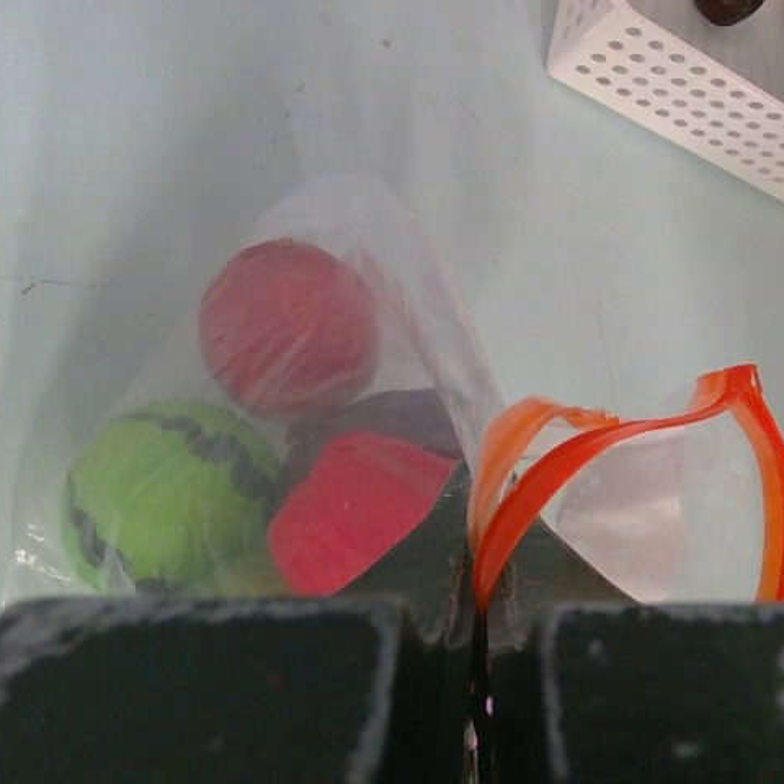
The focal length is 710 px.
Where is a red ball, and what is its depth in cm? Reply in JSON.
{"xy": [288, 314], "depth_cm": 33.2}
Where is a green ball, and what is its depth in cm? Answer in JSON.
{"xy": [139, 518], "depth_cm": 26.1}
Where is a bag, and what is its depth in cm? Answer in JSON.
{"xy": [307, 407], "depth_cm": 33.3}
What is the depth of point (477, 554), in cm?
9.6
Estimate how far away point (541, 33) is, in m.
0.422
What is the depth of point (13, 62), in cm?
29.6
